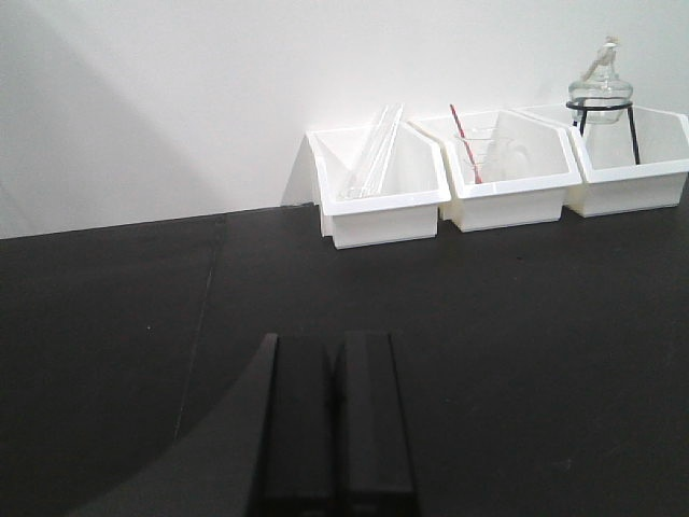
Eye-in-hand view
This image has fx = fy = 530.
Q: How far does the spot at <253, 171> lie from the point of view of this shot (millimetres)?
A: 814 millimetres
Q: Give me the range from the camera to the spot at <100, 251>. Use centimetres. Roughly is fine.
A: 71 centimetres
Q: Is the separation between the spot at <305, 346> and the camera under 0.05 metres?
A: no
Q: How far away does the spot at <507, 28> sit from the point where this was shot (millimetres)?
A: 788 millimetres
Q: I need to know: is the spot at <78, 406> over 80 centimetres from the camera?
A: no
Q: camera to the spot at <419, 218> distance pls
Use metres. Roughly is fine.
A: 0.64 metres
